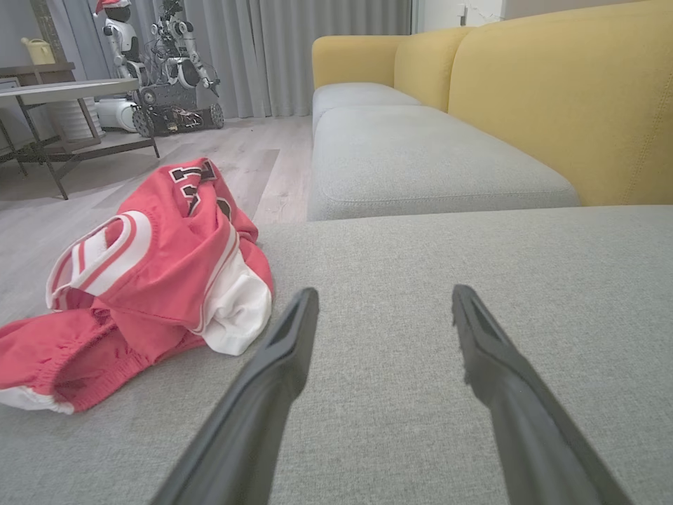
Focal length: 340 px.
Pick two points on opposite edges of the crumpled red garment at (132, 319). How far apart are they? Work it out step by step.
Physical span ≈ 24.5 cm
Opposite edges: (31, 410), (248, 217)
Apparent span = sqrt((248 - 31)^2 + (410 - 217)^2) = 290 px
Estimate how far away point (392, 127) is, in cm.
102.1
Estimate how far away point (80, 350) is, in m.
0.221
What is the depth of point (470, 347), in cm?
8.4
